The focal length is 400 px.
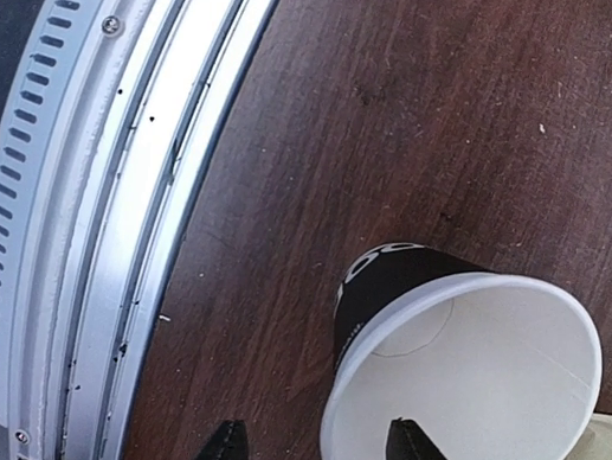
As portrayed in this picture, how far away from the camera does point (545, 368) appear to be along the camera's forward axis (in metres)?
0.112

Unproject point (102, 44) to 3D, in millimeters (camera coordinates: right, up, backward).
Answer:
(-106, 95, -175)

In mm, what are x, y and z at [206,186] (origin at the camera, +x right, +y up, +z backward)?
(-48, 21, -191)

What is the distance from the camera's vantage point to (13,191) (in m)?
0.186

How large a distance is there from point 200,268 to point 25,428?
191 mm

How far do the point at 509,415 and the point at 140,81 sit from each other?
217mm

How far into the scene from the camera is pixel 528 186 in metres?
0.195

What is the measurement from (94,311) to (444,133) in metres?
0.210

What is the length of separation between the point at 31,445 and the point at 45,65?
0.255 meters

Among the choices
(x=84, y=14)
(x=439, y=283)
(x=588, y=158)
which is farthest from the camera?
(x=588, y=158)

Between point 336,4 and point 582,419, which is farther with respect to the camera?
point 336,4

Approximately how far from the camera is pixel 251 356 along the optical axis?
0.679ft

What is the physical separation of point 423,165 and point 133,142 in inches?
5.72

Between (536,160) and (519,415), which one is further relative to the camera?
(536,160)

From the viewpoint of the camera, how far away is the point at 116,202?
0.191 metres

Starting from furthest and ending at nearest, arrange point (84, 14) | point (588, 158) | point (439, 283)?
point (588, 158)
point (84, 14)
point (439, 283)

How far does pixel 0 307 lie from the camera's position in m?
0.197

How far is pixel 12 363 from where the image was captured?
0.670 feet

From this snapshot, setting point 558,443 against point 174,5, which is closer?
point 558,443

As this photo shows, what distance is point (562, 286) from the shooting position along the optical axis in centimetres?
20.6

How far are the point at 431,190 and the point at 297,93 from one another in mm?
81

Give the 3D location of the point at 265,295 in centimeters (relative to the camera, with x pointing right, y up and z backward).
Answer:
(-2.0, -3.3, -20.1)

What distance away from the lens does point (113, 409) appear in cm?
21.2
